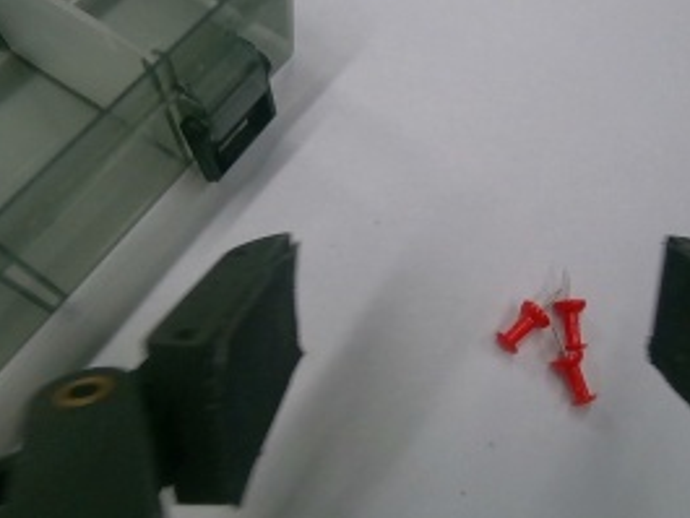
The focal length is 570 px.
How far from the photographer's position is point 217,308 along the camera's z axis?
0.262 feet

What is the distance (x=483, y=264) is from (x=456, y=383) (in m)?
0.035

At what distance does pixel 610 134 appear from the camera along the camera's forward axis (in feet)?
0.574

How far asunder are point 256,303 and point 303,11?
134mm

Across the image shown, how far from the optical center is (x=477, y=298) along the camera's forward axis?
6.02 inches

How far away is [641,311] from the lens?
0.154 m

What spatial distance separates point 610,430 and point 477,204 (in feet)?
0.238

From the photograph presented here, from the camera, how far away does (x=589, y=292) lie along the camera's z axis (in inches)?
6.11

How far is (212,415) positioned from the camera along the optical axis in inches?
2.81

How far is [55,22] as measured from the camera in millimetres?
134

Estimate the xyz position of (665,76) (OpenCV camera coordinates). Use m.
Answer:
(0.112, -0.064, 0.185)

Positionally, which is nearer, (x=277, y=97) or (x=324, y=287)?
(x=324, y=287)

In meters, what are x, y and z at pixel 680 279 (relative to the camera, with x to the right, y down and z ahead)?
(0.055, 0.003, 0.087)

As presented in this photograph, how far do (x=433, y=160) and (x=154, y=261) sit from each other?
0.082 metres

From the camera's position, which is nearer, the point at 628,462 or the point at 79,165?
the point at 79,165

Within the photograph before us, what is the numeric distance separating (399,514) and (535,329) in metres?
0.059

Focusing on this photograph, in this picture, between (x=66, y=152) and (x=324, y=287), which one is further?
(x=324, y=287)

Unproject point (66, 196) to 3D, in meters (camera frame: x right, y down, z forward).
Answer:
(-0.054, -0.012, 0.119)

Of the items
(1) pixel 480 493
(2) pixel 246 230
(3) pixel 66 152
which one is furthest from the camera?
(2) pixel 246 230

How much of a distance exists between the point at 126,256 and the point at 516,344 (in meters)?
0.103

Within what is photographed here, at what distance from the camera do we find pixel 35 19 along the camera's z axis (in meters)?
0.141

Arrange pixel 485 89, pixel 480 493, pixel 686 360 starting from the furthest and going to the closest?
pixel 485 89
pixel 480 493
pixel 686 360

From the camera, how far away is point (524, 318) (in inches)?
5.82
